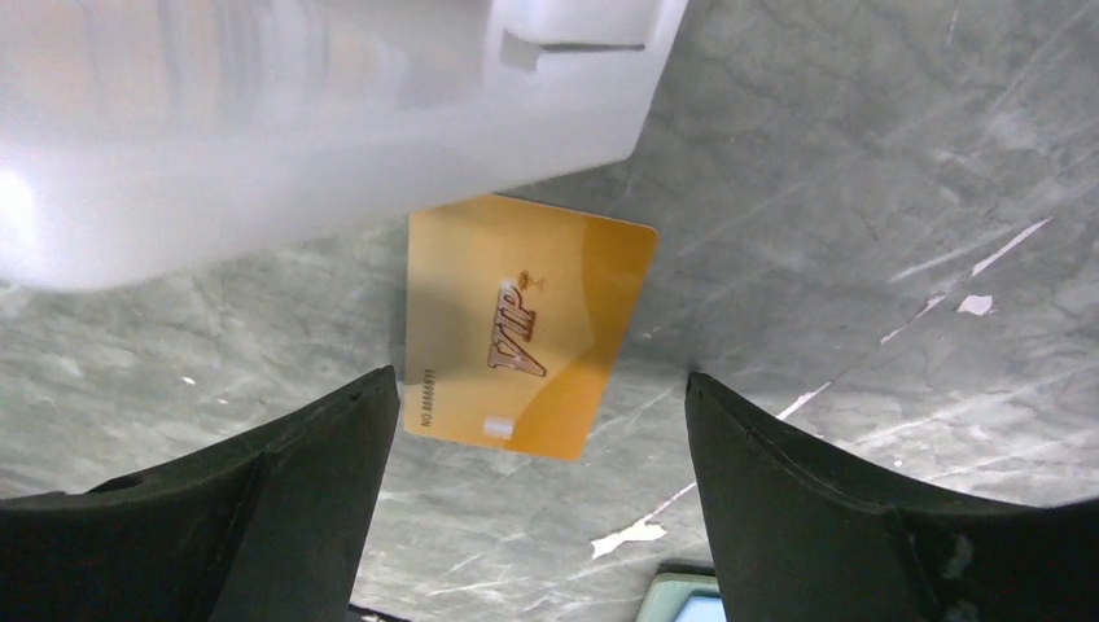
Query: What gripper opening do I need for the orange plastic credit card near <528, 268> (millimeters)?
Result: 54
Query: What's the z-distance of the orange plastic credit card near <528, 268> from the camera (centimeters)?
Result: 13.0
